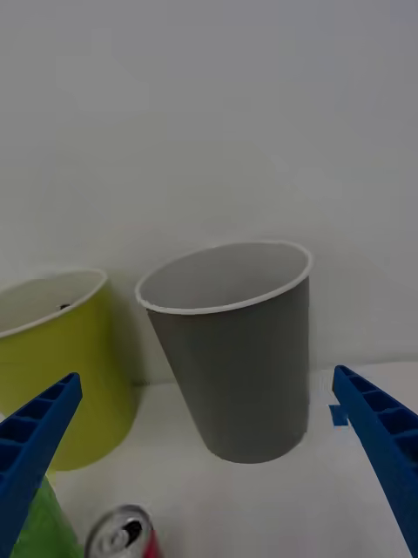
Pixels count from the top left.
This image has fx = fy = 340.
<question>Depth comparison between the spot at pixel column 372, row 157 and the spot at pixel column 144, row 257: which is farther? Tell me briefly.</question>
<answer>I think the spot at pixel column 144, row 257.</answer>
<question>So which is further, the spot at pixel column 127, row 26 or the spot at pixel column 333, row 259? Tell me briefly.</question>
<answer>The spot at pixel column 333, row 259 is more distant.</answer>
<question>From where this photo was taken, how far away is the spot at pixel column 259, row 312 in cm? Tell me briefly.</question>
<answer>The depth is 32.1 centimetres.</answer>
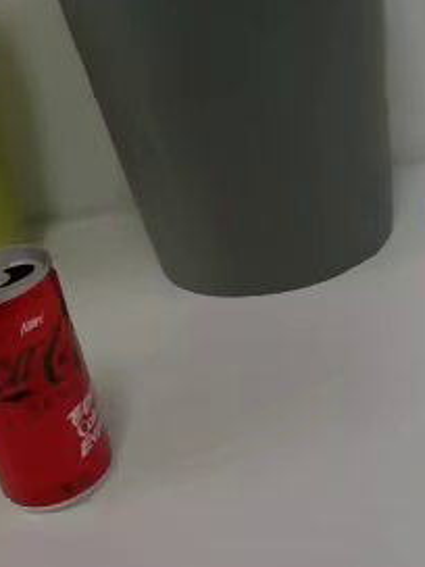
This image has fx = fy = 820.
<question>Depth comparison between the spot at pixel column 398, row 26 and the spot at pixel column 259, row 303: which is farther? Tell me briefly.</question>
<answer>I think the spot at pixel column 398, row 26.</answer>
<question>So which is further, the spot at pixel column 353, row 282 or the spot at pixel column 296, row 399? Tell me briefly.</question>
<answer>The spot at pixel column 353, row 282 is more distant.</answer>
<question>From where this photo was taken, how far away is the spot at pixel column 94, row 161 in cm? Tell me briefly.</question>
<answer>The depth is 65.0 centimetres.</answer>
